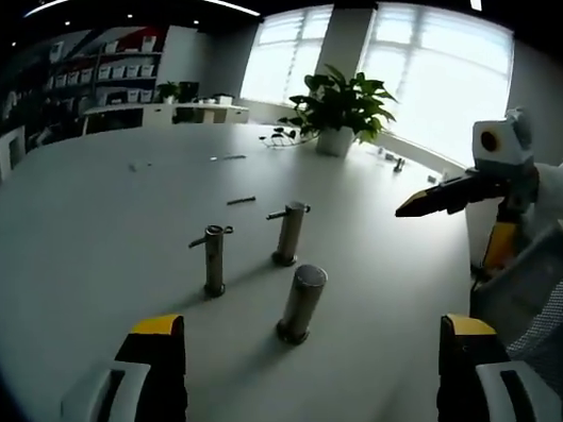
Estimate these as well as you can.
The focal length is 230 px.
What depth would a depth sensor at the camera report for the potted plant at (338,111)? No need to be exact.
0.7 m
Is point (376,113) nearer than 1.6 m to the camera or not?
yes
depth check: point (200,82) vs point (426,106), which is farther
point (200,82)
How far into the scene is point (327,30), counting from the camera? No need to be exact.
2.4 m
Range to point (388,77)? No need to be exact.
2.1 m
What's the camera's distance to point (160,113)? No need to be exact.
2.4 m
